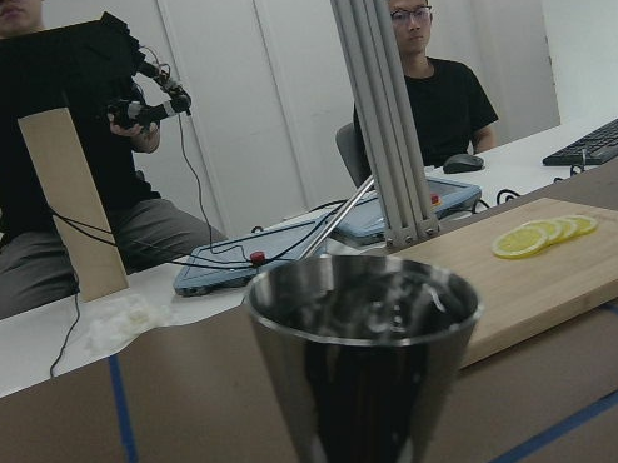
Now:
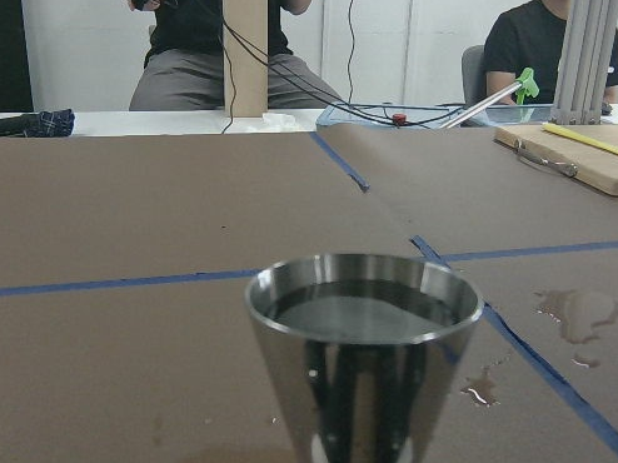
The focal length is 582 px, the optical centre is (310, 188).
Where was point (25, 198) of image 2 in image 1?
out of view
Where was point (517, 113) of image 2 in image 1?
hidden
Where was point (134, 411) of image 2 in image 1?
out of view
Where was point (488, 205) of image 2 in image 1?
hidden
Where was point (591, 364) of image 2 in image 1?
out of view
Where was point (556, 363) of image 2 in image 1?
out of view
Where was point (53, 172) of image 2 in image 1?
out of view
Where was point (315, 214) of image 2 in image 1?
out of view
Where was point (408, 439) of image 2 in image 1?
on the gripper
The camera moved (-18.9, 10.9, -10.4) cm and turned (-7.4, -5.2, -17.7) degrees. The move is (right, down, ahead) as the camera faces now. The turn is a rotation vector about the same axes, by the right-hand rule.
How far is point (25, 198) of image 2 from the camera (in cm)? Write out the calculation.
Match in image 1: out of view, so can't triangulate
Depth ≈ 51.7 cm
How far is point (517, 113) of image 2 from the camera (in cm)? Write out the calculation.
Match in image 1: hidden, so can't triangulate
Depth ≈ 135.3 cm
